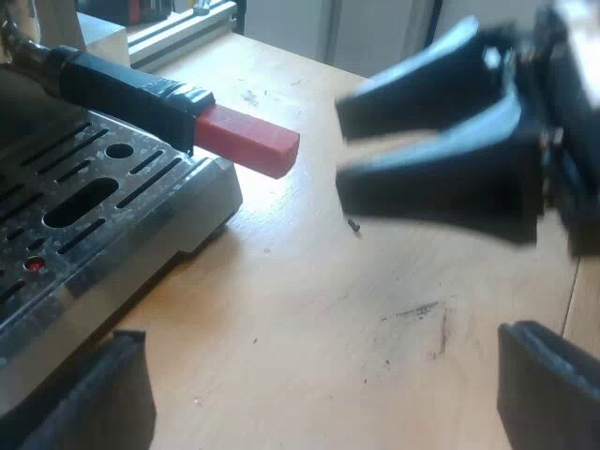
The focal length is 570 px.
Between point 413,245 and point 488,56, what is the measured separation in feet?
0.750

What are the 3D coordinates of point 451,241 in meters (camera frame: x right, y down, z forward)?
(0.117, 0.002, 0.464)

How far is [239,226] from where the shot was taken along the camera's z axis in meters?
0.444

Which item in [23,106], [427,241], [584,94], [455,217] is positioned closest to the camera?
[584,94]

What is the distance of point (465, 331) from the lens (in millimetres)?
393

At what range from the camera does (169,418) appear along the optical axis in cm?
31.6

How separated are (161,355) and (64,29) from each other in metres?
0.236

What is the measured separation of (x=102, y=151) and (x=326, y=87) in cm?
30.9

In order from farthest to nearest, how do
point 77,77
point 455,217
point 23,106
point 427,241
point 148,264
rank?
point 427,241, point 23,106, point 148,264, point 77,77, point 455,217

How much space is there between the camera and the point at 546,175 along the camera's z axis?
0.195 meters

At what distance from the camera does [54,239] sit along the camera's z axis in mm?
333

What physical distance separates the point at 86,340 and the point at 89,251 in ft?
0.184

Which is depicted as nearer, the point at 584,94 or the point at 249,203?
the point at 584,94

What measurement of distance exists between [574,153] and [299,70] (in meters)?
0.511

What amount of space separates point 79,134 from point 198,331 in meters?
0.175

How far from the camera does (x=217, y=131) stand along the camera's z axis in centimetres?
26.2

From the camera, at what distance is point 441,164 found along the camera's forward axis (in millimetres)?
206

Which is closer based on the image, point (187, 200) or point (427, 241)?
point (187, 200)

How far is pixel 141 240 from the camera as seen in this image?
34.9 centimetres

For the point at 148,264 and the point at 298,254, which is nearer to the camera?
the point at 148,264

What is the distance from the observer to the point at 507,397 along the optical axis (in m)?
0.116

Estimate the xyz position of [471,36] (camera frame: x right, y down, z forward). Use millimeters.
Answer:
(70, -88, 247)

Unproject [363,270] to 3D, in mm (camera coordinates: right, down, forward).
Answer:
(42, 23, 425)
